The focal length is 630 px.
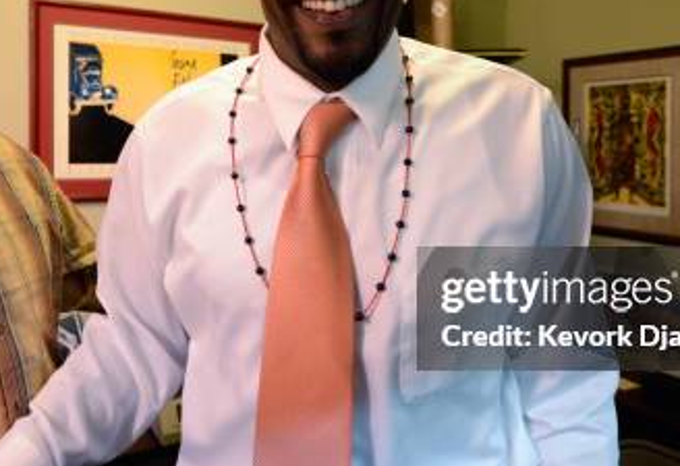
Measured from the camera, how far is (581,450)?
802 millimetres

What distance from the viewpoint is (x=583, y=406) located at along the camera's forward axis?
807 millimetres

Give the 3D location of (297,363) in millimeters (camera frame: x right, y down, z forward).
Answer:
(-48, 138, 699)

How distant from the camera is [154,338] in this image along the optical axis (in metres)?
0.88

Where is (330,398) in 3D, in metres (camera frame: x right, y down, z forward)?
(-0.01, 0.17, 0.69)

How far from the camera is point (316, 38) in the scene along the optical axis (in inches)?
27.9

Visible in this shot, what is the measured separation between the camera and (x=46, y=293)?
0.97 metres

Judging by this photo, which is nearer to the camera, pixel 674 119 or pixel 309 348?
pixel 309 348

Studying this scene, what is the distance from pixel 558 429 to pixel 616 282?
102cm

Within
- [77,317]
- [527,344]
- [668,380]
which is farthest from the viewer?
[668,380]

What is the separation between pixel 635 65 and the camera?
2.19 metres

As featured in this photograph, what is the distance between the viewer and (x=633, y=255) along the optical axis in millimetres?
2369

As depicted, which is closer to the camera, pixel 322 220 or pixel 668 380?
pixel 322 220

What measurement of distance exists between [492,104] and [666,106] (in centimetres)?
161

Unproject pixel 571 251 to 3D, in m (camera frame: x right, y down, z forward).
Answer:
(0.29, 0.02, 0.84)

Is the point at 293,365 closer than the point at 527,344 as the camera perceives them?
Yes

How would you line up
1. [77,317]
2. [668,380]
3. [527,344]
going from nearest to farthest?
[527,344] → [77,317] → [668,380]

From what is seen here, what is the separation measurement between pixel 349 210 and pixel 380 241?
0.05 m

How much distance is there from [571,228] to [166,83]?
140 centimetres

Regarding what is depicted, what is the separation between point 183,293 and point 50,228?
0.40 metres

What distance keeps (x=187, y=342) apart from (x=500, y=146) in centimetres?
50

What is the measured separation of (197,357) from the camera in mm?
803
